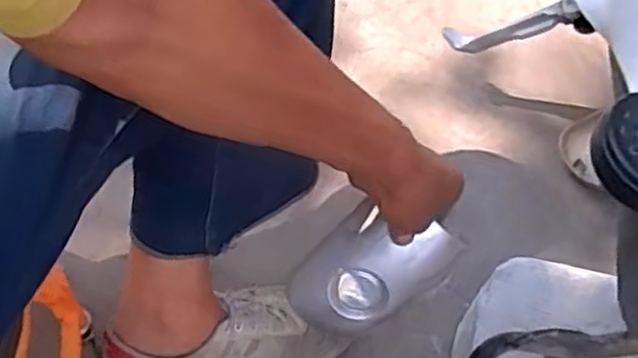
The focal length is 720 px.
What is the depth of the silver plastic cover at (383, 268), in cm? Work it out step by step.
Opposite edges: (326, 331), (436, 222)
Physical span ≈ 14.8 cm
Span in pixels = sqrt((436 - 326)^2 + (331 - 222)^2) = 155 px
Depth = focal length * physical span / span in pixels = 720 * 14.8 / 155 = 68.7 cm
